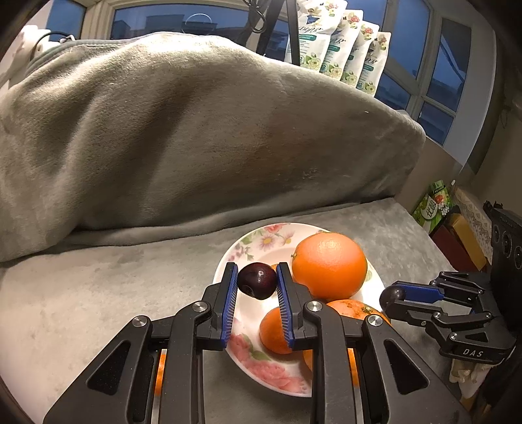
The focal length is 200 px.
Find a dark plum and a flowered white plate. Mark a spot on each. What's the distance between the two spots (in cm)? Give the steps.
Dark plum: pixel (257, 280), depth ≈ 10.4 cm
Flowered white plate: pixel (261, 236), depth ≈ 20.4 cm
Gap across the image ≈ 1.5 cm
Depth gap = 20.4 − 10.4 = 10.0 cm
Total distance = √(gap across the image² + depth gap²) = √(1.5² + 10.0²) = 10.1 cm
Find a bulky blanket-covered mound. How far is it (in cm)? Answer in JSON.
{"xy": [196, 130], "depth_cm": 15.8}
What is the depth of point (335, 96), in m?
0.182
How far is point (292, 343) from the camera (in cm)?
6.7
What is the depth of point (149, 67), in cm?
10.4
